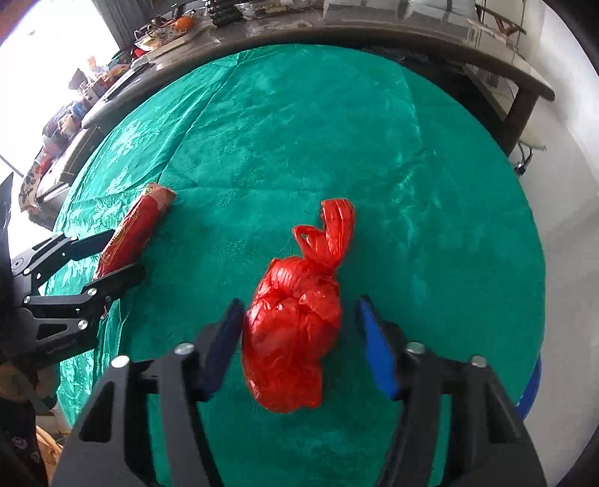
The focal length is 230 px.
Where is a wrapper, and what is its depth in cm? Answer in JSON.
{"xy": [139, 221], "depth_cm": 15.4}
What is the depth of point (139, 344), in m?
0.138
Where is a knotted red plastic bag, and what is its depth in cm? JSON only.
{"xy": [296, 326], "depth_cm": 9.9}
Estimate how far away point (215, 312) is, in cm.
14.0
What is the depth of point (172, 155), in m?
0.210
